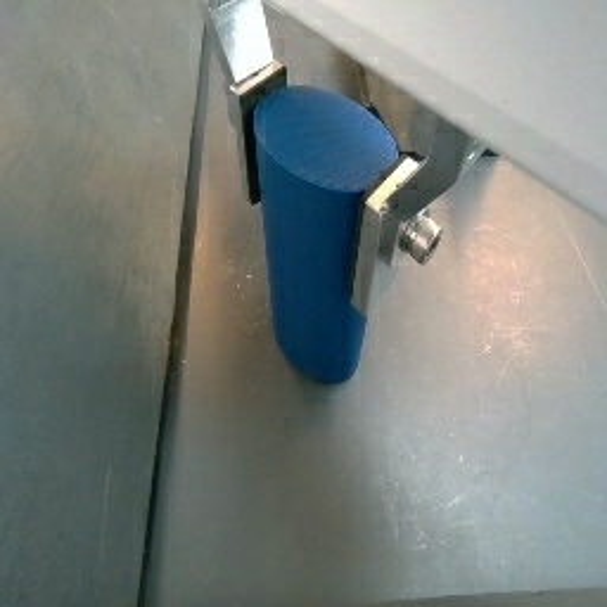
Tell me how far it is between the point at (430,209) and the point at (489,392). Report lengths in centimeters. Leave out the unit.
9.9
Could you estimate how much farther the point at (202,141) is from the camera than the point at (340,24)? Report lengths in centimeters. Leave out the unit.
19.7
the depth at the point at (430,209)? Report lengths in centimeters. Leave out the unit.
24.7
The point at (482,62) — depth? Report lengths in centimeters. Leave out the unit.
6.4
How far away from the viewer does the point at (489,392) sit? Report lengths in centimeters. Leave out the unit.
19.2
